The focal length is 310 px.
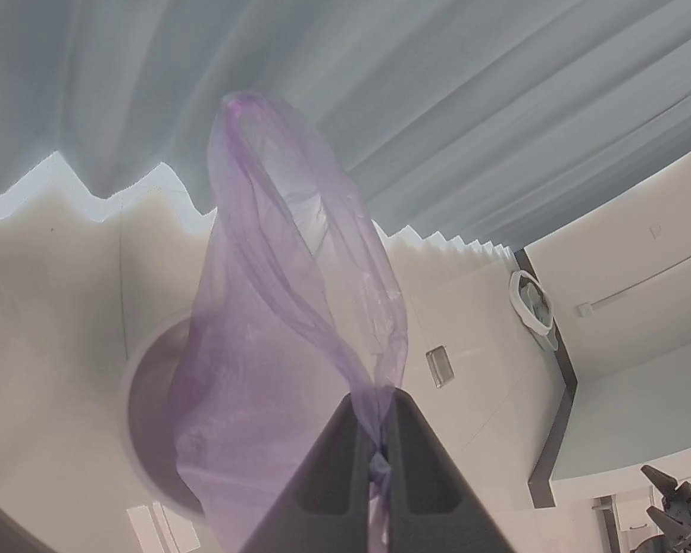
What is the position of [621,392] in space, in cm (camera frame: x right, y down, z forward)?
(150.6, 70.6, 130.0)

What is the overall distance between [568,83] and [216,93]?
27.11 inches

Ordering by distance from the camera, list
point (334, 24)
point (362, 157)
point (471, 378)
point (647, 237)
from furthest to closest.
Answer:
point (647, 237)
point (471, 378)
point (362, 157)
point (334, 24)

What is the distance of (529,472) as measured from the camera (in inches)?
42.15

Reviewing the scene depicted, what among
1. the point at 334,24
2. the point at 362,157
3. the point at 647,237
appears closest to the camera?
the point at 334,24

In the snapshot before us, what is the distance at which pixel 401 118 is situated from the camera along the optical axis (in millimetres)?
510

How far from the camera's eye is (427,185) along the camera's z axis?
76.9 cm

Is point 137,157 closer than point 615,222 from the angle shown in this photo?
Yes

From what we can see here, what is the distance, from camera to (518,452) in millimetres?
1077

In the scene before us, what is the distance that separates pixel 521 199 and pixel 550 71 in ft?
2.18

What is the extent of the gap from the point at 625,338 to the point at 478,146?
1887 millimetres

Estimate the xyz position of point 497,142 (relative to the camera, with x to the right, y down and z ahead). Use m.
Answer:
(0.362, -0.313, 0.639)

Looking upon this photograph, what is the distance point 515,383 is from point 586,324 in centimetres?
94.4

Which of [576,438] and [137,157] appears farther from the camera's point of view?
[576,438]

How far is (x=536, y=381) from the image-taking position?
1455 mm

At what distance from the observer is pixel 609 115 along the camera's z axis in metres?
0.60

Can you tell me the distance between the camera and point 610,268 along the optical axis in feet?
5.17

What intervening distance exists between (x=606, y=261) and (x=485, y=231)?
1053 mm

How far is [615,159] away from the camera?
2.991 feet

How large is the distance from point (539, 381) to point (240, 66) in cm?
188.1

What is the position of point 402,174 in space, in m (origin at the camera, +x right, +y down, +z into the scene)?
(0.135, -0.243, 0.706)

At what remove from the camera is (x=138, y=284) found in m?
0.48
